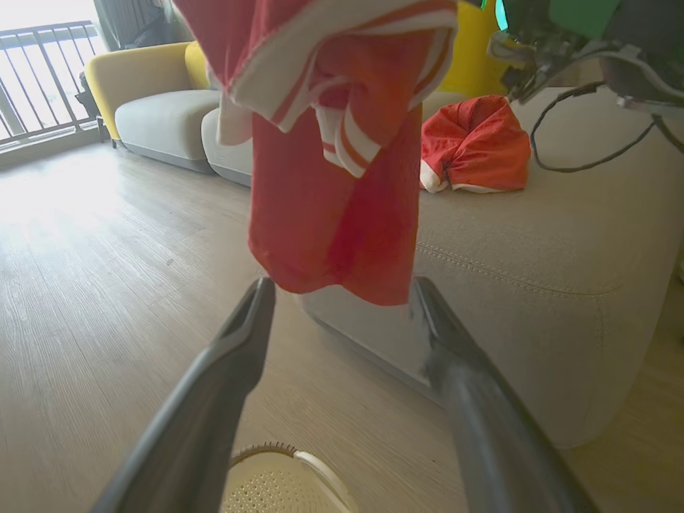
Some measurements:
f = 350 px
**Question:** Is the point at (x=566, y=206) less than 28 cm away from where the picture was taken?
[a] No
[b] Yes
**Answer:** [a]

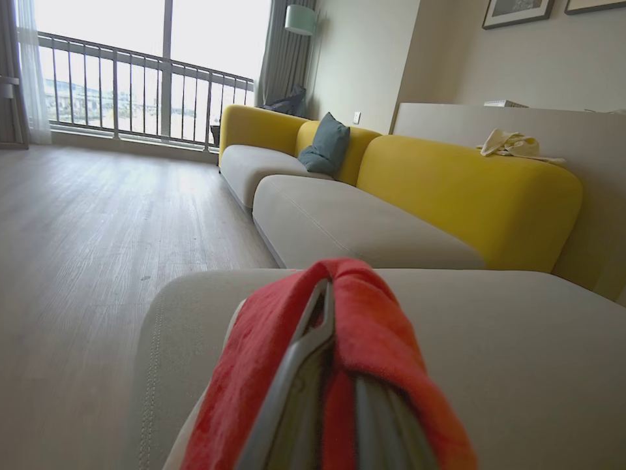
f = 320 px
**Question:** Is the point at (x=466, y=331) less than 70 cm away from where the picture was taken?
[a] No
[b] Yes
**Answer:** [b]

